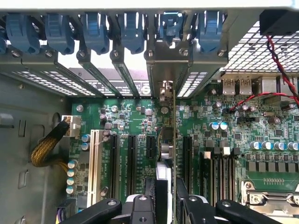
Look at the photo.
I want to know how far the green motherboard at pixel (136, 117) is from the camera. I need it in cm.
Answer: 21.4 centimetres
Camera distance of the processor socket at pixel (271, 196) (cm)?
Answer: 19.6 centimetres
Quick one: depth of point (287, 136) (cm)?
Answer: 20.4 centimetres
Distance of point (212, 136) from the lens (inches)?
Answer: 8.2 inches
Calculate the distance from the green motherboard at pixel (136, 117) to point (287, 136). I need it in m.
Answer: 0.173 metres
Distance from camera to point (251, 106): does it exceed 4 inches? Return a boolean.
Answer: True
